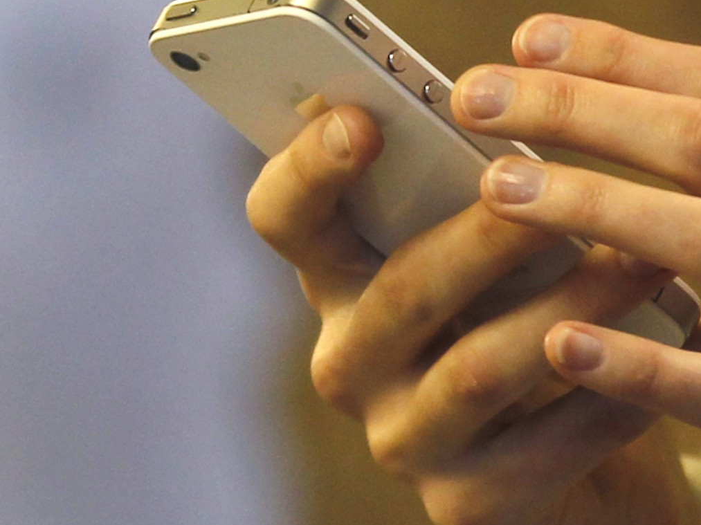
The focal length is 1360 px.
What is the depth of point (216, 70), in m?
0.251
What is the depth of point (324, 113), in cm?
24.5
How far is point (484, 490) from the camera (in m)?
0.261
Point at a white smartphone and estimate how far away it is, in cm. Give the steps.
Location: (378, 79)
Edges: (175, 1), (686, 337)
Size in pixels = sqrt((686 - 175)^2 + (337 - 1)^2) = 612 px
Real size ≈ 10.8 cm
Distance = focal length * real size / size in pixels = 1360 * 10.8 / 612 = 24.0 cm
